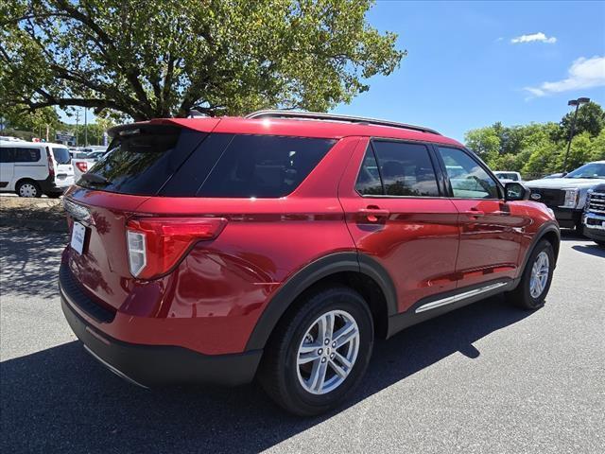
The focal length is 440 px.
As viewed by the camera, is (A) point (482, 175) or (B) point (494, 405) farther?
(A) point (482, 175)

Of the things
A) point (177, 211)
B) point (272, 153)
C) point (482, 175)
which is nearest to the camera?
point (177, 211)

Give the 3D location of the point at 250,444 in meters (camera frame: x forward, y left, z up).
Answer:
(2.43, 0.28, -1.20)

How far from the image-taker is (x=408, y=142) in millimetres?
3297

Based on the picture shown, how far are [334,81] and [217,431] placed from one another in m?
10.4

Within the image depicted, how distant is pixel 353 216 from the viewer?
8.73 feet

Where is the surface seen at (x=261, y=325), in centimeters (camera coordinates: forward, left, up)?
(231, 22, -52)

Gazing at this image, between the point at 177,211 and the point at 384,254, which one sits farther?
the point at 384,254

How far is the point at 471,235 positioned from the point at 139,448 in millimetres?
2795

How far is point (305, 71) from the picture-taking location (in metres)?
10.2

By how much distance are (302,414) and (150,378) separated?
94 centimetres

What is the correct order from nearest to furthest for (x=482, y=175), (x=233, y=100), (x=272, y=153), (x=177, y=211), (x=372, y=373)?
(x=177, y=211)
(x=272, y=153)
(x=372, y=373)
(x=482, y=175)
(x=233, y=100)

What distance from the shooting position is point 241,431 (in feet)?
8.32

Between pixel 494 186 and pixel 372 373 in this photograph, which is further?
pixel 494 186

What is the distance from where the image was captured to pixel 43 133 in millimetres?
65125

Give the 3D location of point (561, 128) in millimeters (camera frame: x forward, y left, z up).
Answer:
(71688, -42061, 16071)

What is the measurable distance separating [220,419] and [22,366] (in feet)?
5.56

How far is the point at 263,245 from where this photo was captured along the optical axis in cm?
226

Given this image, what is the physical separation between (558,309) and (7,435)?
16.6 ft

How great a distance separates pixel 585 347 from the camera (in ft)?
12.5

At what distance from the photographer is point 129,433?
98.2 inches

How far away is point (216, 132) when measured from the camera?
2355mm

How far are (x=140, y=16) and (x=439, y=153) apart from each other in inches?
246
